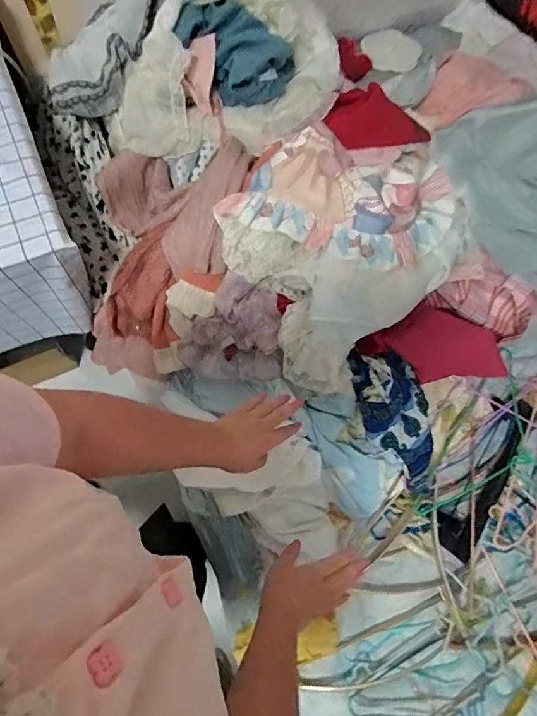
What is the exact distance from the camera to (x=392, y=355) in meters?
0.760

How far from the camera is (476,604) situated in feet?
2.488

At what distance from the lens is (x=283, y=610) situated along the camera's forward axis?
0.495m

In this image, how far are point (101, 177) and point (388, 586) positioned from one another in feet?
2.952

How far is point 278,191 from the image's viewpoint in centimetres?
71.6

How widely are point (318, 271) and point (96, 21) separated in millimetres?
547

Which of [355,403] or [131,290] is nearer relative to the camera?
[355,403]

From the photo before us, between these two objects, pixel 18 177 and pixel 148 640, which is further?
pixel 18 177

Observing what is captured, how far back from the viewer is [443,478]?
875 millimetres

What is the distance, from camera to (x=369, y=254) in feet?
2.306

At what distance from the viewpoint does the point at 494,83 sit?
1016 millimetres

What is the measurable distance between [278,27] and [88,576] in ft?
2.803

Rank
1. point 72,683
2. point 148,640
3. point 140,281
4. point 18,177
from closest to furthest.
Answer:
point 72,683 → point 148,640 → point 18,177 → point 140,281

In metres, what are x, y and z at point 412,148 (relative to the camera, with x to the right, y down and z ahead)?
(0.287, -0.419, 0.894)

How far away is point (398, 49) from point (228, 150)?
27.46 inches

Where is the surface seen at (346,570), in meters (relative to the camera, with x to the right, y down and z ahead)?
(0.099, 0.270, 0.569)

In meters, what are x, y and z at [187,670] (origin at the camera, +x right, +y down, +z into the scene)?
(-0.047, 0.181, 0.260)

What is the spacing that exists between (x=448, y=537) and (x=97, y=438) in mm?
688

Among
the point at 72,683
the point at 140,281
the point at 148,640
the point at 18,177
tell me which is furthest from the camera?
the point at 140,281

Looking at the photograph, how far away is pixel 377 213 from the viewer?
69.3cm

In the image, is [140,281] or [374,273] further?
[140,281]

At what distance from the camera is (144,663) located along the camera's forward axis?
233 millimetres

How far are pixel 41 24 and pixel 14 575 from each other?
982mm
